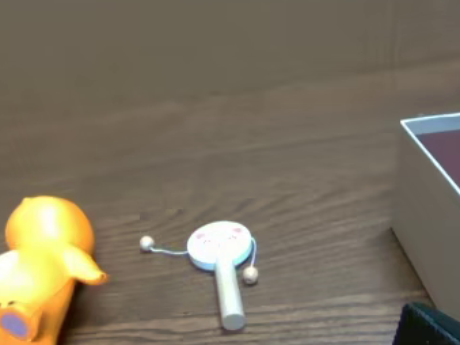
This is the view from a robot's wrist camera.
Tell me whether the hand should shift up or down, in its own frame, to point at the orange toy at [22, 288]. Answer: down
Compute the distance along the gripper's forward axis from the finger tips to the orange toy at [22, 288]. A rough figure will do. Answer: ~120 millimeters
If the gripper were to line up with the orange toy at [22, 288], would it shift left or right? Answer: left
